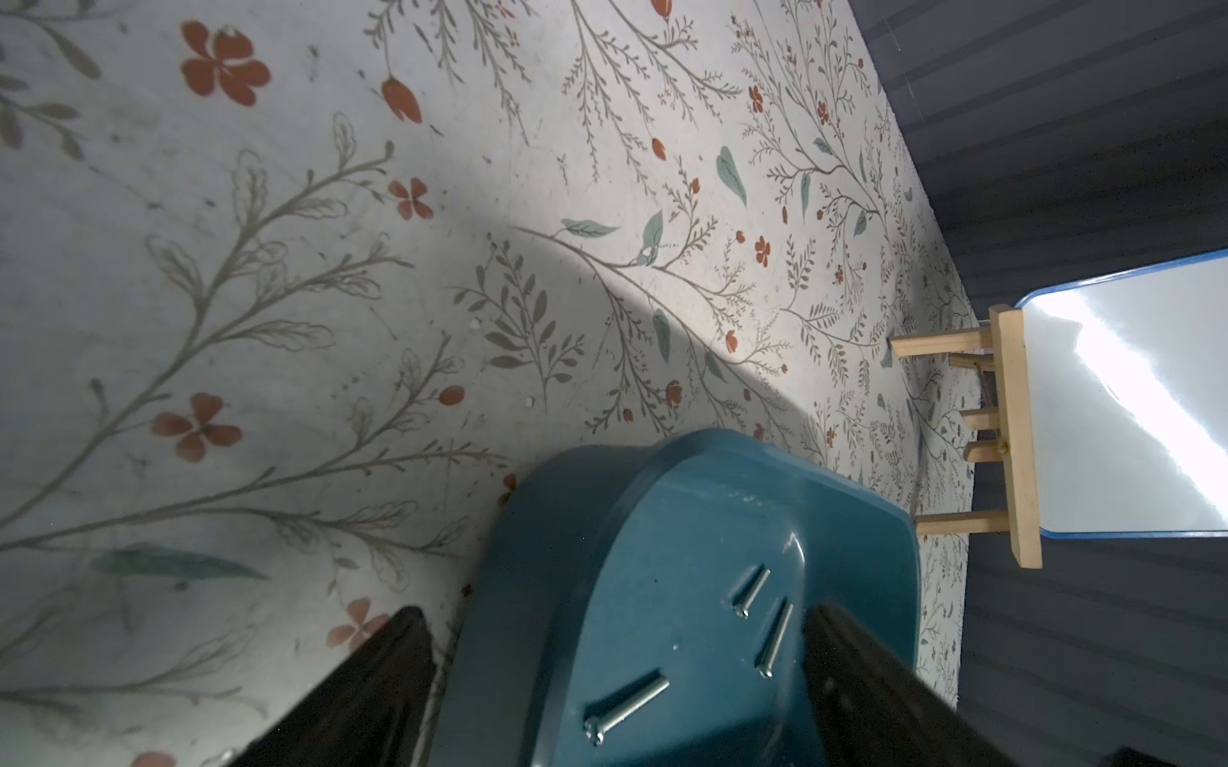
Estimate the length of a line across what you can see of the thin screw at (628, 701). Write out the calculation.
Physical size: about 3.7 cm
Edges: (588, 736), (659, 675)
Size in the image = sqrt((659 - 588)^2 + (736 - 675)^2) = 94 px
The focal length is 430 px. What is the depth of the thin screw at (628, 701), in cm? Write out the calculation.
Depth = focal length * physical size / size in the image = 430 * 3.7 / 94 = 16.9 cm
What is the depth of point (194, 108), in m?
0.096
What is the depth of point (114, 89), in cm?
8.8
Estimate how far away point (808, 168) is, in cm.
28.5
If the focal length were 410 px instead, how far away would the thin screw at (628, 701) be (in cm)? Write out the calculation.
Depth = focal length * physical size / size in the image = 410 * 3.7 / 94 = 16.1 cm
